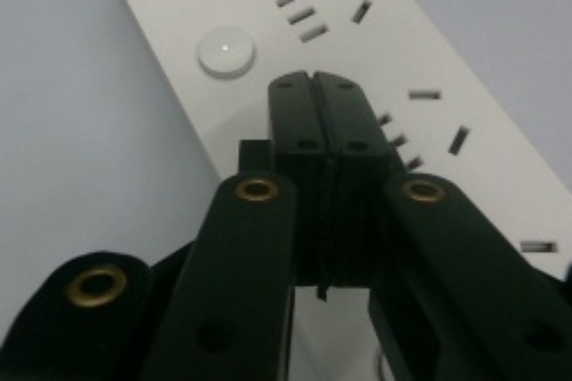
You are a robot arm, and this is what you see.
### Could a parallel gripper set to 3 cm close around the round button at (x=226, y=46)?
Yes

